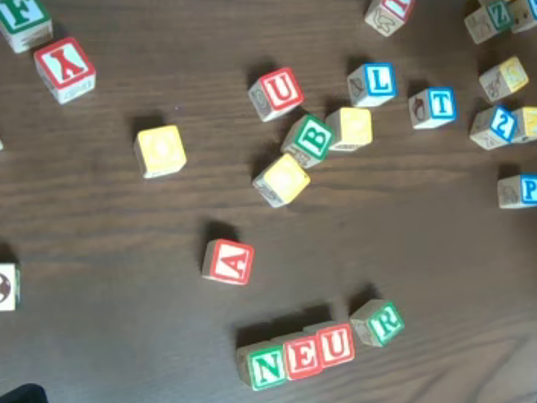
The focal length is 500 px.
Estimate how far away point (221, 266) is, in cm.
37.2
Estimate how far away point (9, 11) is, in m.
0.331
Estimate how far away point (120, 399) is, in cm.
36.8
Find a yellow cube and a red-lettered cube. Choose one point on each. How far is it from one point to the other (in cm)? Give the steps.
Yellow cube: at (158, 149), depth ≈ 36.0 cm
Red-lettered cube: at (227, 266), depth ≈ 37.4 cm
Difference in the image plane ≈ 9.9 cm
Depth difference = 37.4 - 36.0 = 1.4 cm
Distance = sqrt(difference in the image plane^2 + depth difference^2) = sqrt(9.9^2 + 1.4^2) = 10.0 cm
